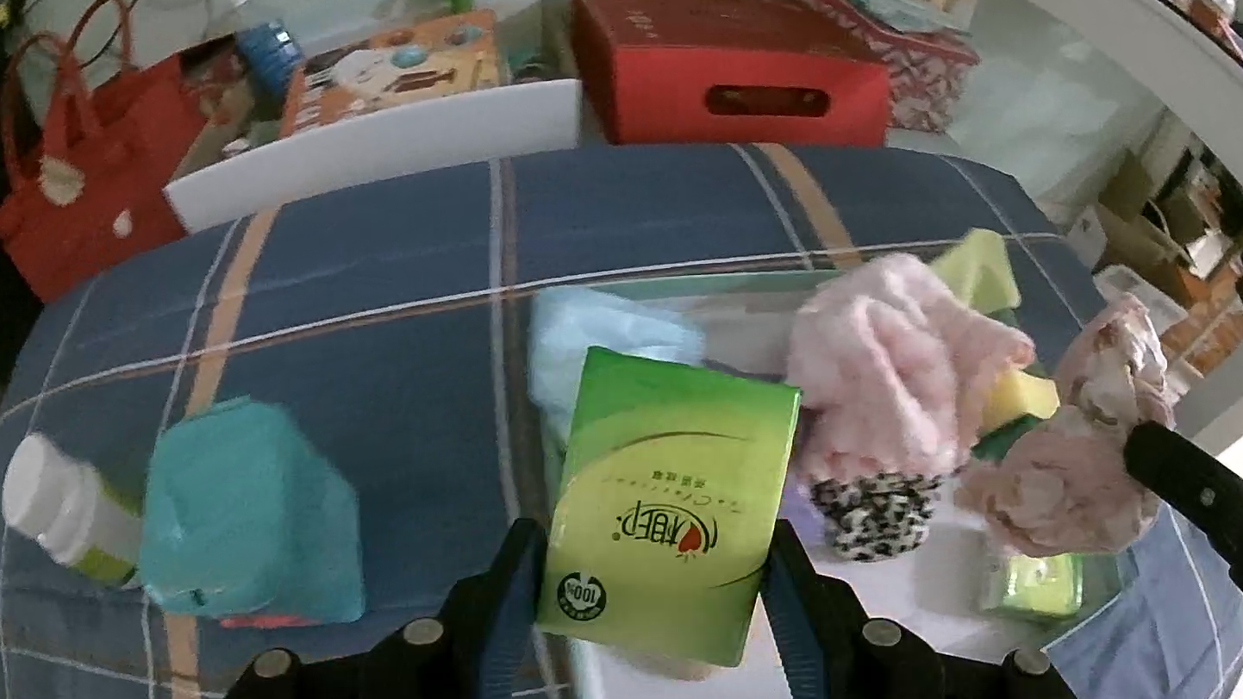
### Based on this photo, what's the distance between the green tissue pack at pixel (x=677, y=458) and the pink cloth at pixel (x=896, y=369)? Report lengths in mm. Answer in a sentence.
The distance of the green tissue pack at pixel (x=677, y=458) from the pink cloth at pixel (x=896, y=369) is about 155 mm.

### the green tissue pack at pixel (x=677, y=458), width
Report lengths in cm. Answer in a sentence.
Side to side, the width of the green tissue pack at pixel (x=677, y=458) is about 4.5 cm.

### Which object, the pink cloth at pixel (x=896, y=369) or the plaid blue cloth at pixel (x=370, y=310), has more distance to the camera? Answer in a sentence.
Between the plaid blue cloth at pixel (x=370, y=310) and the pink cloth at pixel (x=896, y=369), the one that lies farther from the camera is the plaid blue cloth.

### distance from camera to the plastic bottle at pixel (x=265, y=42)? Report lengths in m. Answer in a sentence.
Along the camera's viewing axis, the plastic bottle at pixel (x=265, y=42) is 0.414 m out.

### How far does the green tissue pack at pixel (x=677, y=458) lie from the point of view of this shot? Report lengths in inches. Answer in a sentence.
The z-distance from the camera to the green tissue pack at pixel (x=677, y=458) is 4.2 in.

